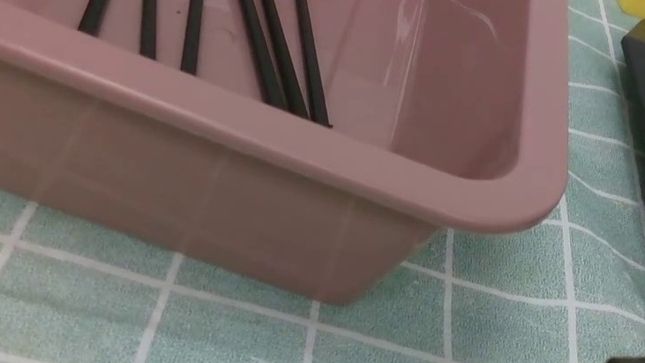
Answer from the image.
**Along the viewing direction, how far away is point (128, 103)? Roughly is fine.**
18cm from the camera.

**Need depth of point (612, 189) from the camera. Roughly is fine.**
I'd estimate 36cm.

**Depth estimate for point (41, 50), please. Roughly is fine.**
About 18cm from the camera.

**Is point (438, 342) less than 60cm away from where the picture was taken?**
yes

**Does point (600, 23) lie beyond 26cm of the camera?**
yes

